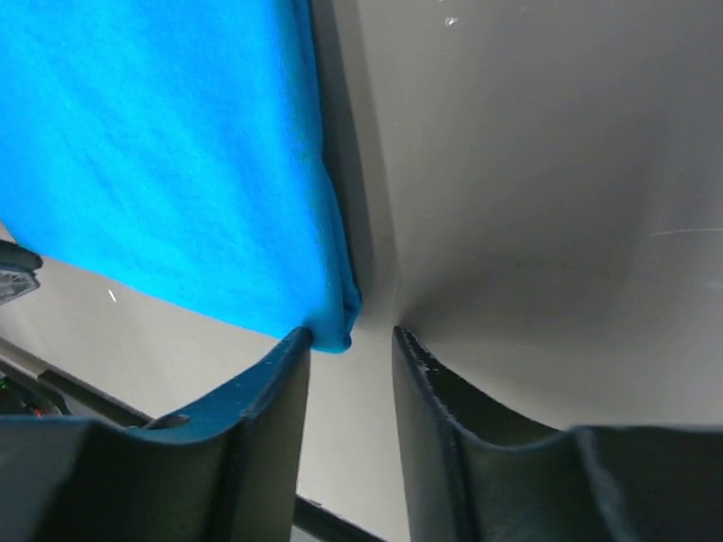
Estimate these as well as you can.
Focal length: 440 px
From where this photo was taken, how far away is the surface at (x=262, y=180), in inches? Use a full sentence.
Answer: The camera sees the surface at (x=262, y=180) at a depth of 5.1 in.
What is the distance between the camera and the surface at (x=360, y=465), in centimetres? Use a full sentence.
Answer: In this image, the depth of the surface at (x=360, y=465) is roughly 21.0 cm.
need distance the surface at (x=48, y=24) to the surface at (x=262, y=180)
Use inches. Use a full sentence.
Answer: In the real scene, the surface at (x=48, y=24) and the surface at (x=262, y=180) are separated by 4.0 in, point to point.
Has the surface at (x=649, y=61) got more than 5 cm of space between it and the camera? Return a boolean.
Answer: true
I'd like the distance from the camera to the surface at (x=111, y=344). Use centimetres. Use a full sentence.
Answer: Seen from the camera, the surface at (x=111, y=344) lies at a depth of 30.7 cm.
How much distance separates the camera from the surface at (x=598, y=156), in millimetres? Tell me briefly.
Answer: The surface at (x=598, y=156) sits 94 mm from the camera.
